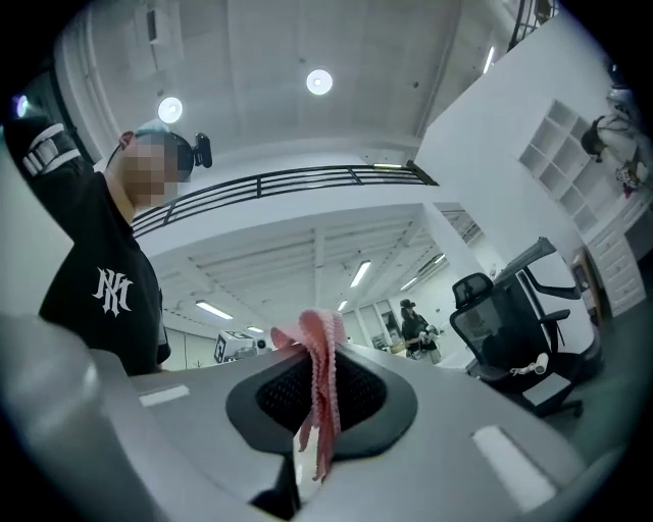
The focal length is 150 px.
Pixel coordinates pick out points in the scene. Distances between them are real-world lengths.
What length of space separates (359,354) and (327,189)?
6.814 feet

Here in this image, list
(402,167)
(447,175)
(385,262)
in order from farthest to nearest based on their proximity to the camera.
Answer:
(385,262) > (402,167) > (447,175)

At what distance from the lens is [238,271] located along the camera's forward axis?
2.376 m

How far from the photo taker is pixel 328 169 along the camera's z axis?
245.6cm

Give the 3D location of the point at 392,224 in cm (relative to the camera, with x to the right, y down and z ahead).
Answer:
(123.6, -73.5, 265.1)

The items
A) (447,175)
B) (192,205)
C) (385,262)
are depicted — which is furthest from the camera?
(385,262)

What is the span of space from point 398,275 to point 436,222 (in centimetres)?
355.6

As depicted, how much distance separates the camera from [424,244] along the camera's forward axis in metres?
3.702

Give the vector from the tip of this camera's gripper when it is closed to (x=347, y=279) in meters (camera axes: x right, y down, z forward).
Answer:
(0.594, 0.352, 3.908)

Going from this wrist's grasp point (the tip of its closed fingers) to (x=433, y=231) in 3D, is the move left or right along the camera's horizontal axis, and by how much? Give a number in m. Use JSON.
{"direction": "right", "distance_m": 1.575}

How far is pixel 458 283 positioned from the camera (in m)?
0.960

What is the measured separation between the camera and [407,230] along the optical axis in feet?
9.600

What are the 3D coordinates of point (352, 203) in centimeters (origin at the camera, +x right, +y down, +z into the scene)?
(33.4, -75.0, 178.7)

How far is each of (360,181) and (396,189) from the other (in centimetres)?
60.2

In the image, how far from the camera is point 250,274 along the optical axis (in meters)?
2.560

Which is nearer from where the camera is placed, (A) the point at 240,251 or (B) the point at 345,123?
(A) the point at 240,251

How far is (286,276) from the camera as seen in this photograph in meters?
2.993

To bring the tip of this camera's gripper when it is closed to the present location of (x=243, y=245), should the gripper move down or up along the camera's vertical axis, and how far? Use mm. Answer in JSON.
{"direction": "up", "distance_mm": 322}

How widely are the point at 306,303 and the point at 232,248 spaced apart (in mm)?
2997

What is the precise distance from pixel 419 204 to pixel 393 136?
3204mm

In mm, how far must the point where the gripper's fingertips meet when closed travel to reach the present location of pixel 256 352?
229

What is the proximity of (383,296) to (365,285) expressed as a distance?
1838mm

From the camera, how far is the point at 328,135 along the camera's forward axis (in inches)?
120.20

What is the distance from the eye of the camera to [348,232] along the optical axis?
2.472m

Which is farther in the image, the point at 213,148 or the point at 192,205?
the point at 213,148

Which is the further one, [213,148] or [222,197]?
[213,148]

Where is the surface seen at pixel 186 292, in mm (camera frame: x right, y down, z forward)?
(-2644, 523, 2314)
